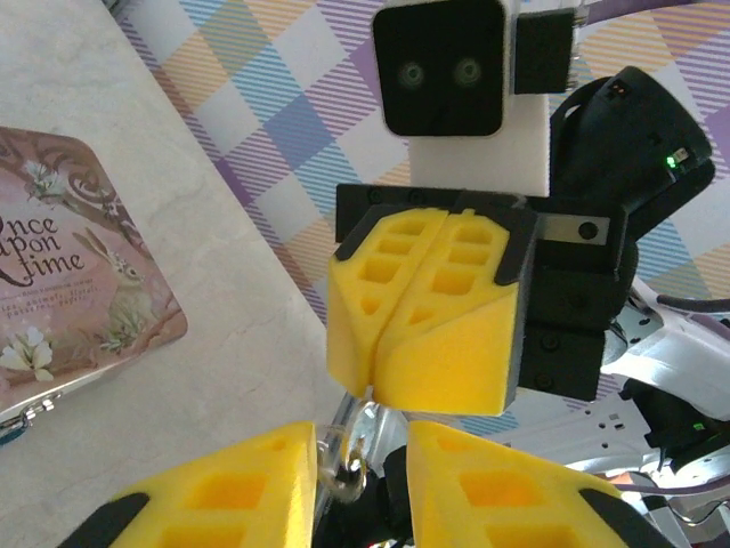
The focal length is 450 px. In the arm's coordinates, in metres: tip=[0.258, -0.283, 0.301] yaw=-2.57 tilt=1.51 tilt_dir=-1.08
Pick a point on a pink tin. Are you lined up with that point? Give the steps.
Pink tin: pixel (80, 309)
Spot straight below the gripper: below the picture
Offset right in the picture: about -0.038 m
Offset up in the picture: about 0.167 m
Picture right, in the arm's axes = (cos(yaw), sin(yaw)) = (cos(-2.57), sin(-2.57)) = (-0.841, -0.541)
Picture up, in the arm's axes = (-sin(yaw), cos(yaw)) = (0.541, -0.841)
Move = offset right * picture right + offset up * picture up = -0.038 * (-0.841, -0.541) + 0.167 * (0.541, -0.841) = (0.122, -0.120) m
Goal = tip + move = (0.258, -0.283) + (0.122, -0.120) = (0.380, -0.403) m
Distance to move = sqrt(0.122^2 + (-0.120)^2) = 0.171 m
Lined up (within 0.02 m)? 0.171 >= 0.02, so no
